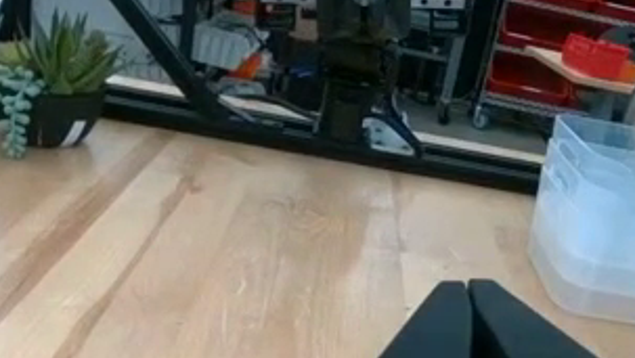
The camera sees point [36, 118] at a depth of 24 inches.
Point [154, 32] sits 29 inches from the camera.
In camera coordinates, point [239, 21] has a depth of 114 inches.
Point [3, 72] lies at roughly 25 inches from the camera.
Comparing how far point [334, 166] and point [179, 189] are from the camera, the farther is point [334, 166].
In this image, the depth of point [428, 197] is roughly 27 inches.
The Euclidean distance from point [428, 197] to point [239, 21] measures 92 inches.
